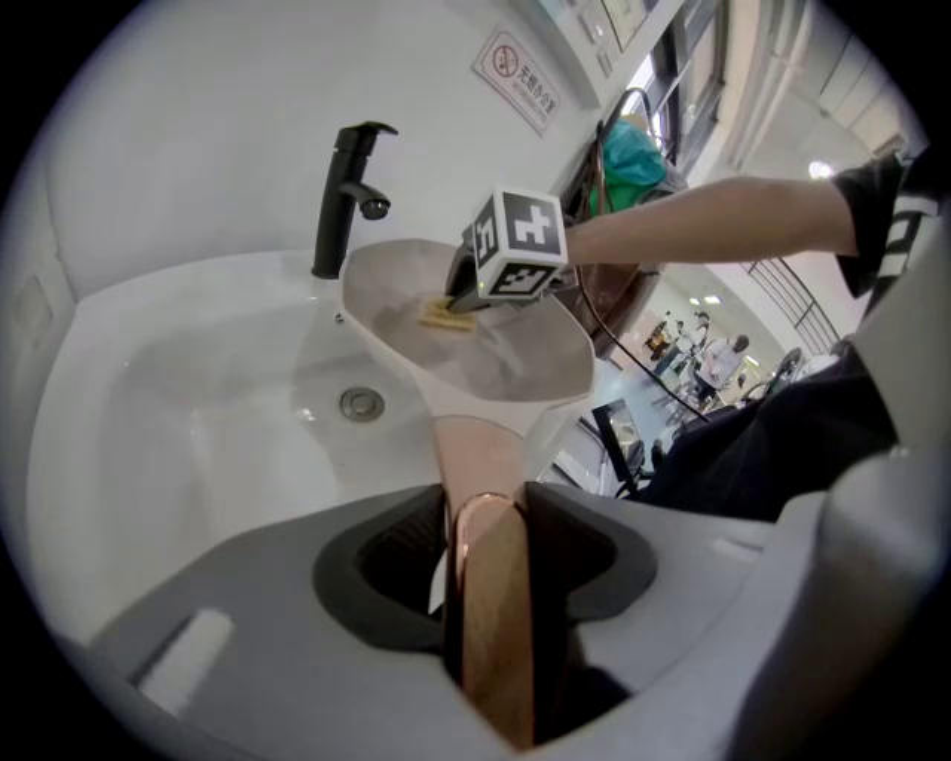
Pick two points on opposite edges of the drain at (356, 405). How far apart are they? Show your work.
True size ≈ 6.1 cm
Endpoints: (339, 405), (384, 405)
Apparent size = 384 − 339 = 45 px
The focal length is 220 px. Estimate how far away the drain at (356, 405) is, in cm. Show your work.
Distance = focal length × true size ÷ apparent size = 220 × 6.1 ÷ 45 = 29.8 cm
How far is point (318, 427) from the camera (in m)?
0.239
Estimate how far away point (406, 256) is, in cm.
29.0
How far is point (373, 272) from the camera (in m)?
0.246
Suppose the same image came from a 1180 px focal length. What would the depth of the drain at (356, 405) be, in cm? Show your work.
Distance = focal length × true size ÷ apparent size = 1180 × 6.1 ÷ 45 = 160.0 cm
